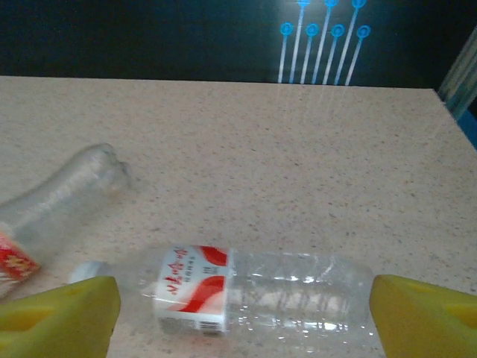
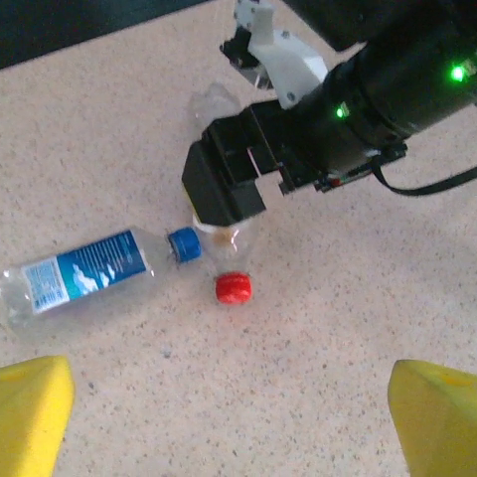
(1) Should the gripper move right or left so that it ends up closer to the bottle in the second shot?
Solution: Left.
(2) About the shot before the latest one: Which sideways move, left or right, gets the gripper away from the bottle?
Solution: Right.
